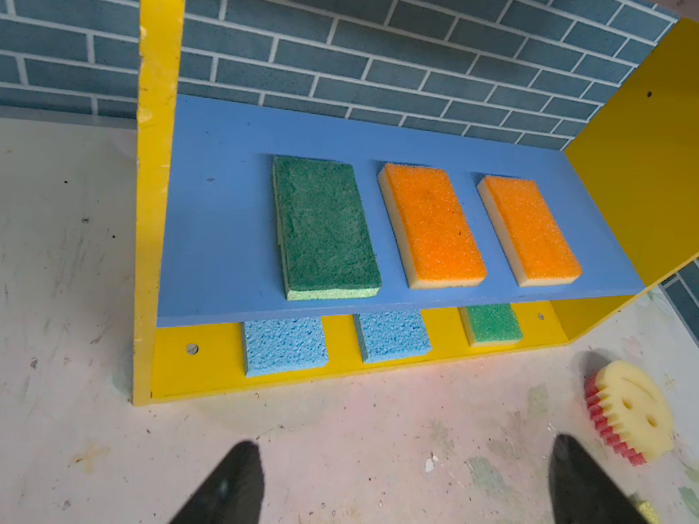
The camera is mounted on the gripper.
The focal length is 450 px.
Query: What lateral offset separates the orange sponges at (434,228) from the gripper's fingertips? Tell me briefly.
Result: Roughly 3.3cm to the right for the orange sponges at (434,228).
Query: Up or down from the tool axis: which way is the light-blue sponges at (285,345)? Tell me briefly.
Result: Move the gripper down.
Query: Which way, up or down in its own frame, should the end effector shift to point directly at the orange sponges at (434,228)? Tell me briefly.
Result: You'd move down.
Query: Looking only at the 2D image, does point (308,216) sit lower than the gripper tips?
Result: No.
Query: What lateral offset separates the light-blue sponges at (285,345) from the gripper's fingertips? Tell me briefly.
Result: Roughly 10.5cm to the left for the light-blue sponges at (285,345).
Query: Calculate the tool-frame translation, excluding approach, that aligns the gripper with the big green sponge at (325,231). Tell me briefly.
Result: Move 5.5cm to the left and 9.1cm down.
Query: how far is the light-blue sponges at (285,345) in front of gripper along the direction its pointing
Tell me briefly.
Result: The light-blue sponges at (285,345) are 26.2cm ahead.
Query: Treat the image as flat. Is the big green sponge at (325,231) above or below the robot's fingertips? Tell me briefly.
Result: In the image, the big green sponge at (325,231) is above the robot's fingertips.
